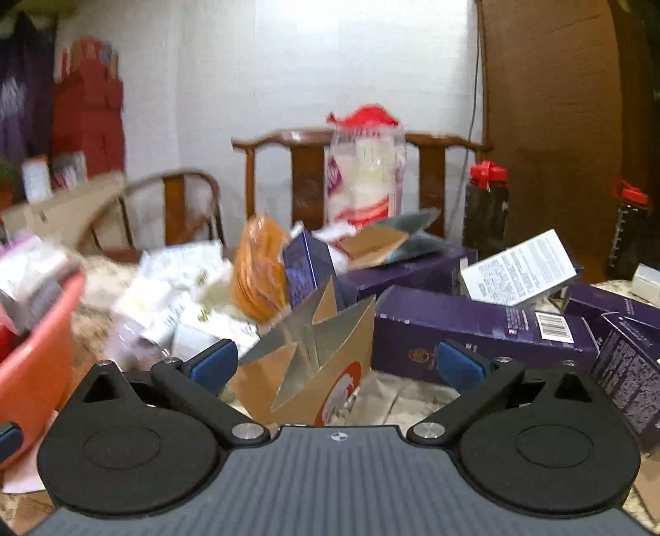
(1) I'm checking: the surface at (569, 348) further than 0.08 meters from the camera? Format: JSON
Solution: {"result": true}
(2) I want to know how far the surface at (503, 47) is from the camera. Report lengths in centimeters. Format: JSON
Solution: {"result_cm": 87.8}
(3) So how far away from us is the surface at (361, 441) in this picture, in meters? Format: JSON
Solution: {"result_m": 0.054}
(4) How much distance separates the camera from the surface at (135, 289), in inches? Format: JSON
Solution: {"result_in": 13.4}
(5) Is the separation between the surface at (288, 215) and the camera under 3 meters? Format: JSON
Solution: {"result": true}
